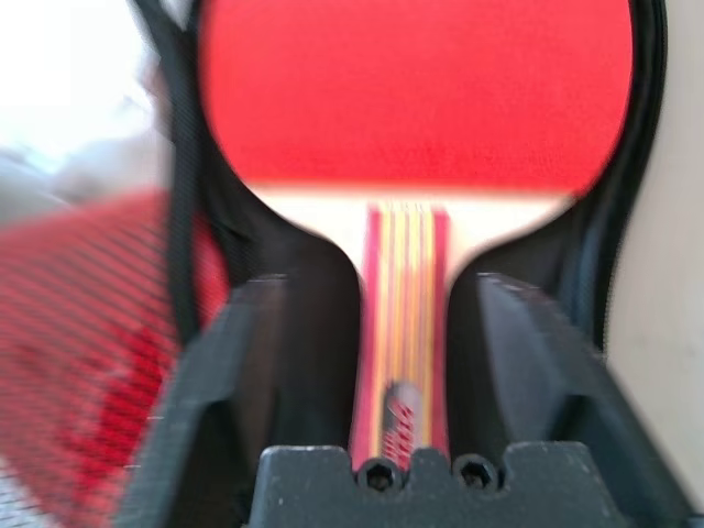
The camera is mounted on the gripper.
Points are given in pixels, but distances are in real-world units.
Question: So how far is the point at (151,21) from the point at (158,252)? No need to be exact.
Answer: ~4 inches

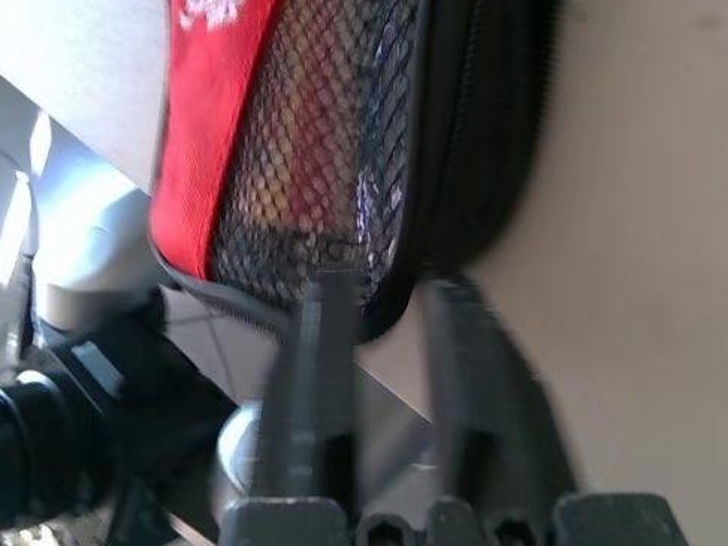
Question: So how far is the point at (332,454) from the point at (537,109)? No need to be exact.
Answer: ~4 inches

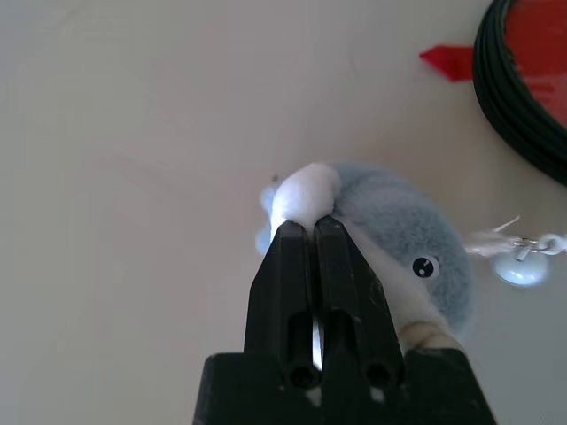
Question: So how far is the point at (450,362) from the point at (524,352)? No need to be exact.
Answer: ~4 inches

